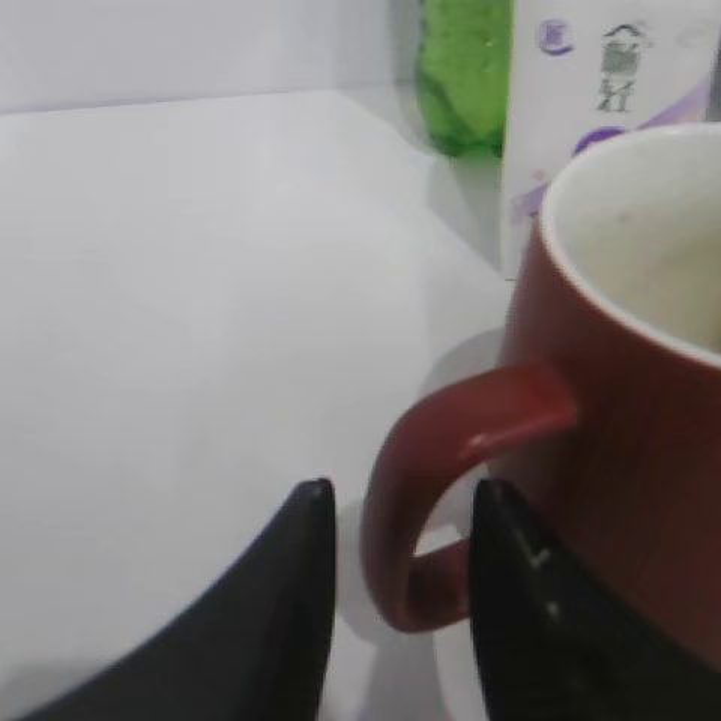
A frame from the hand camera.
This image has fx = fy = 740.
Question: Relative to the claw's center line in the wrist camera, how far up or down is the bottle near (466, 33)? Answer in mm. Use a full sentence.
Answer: In the tool frame, the up-or-down offset from the tool line to the bottle near (466, 33) is 79 mm up.

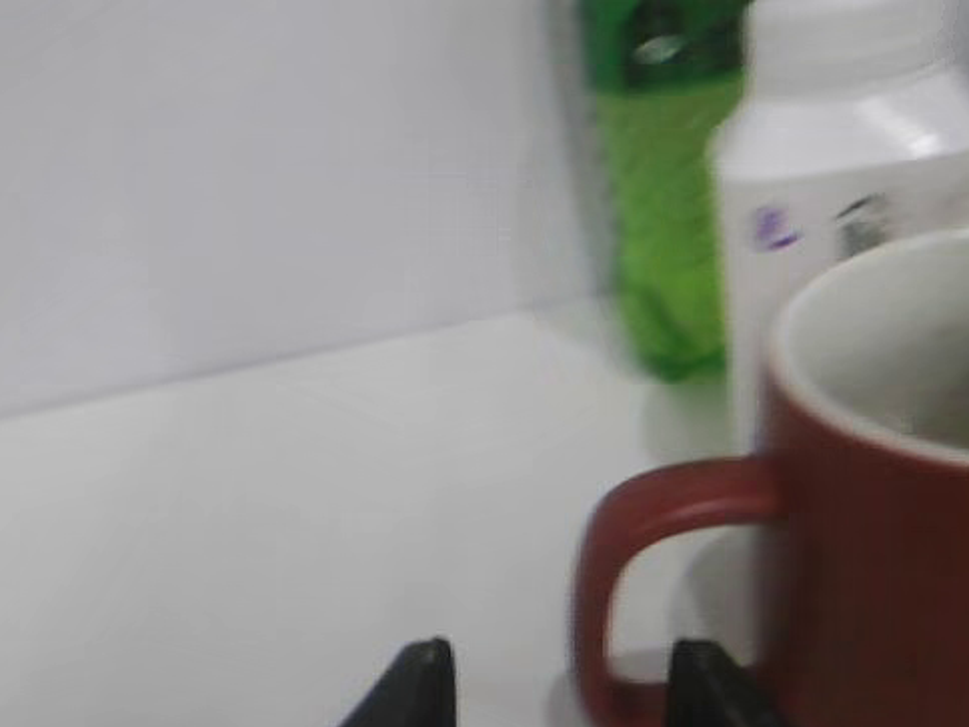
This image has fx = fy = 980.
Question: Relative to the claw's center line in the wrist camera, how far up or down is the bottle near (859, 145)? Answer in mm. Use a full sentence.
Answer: In the tool frame, the up-or-down offset from the tool line to the bottle near (859, 145) is 58 mm up.

